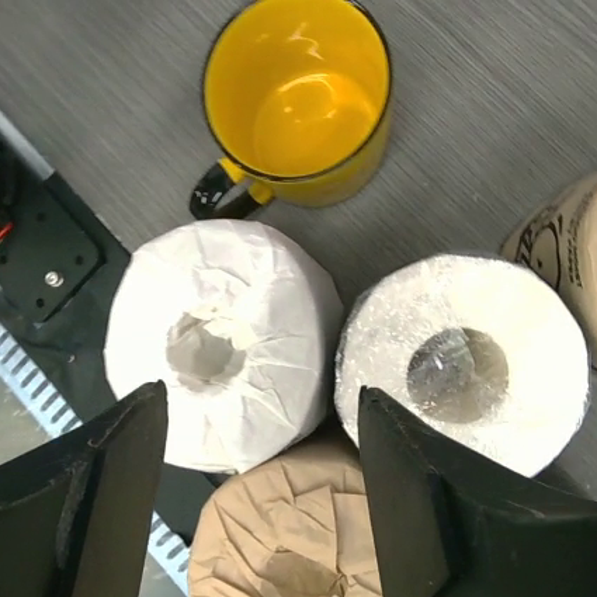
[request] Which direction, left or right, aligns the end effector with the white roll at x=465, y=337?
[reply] right
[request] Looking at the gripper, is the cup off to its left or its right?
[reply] right
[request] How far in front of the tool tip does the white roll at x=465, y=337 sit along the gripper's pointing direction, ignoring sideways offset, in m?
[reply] roughly 0.059 meters
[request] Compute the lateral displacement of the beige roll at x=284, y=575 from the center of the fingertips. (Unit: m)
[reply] right 0.009 meters
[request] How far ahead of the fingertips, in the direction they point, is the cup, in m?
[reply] roughly 0.232 meters
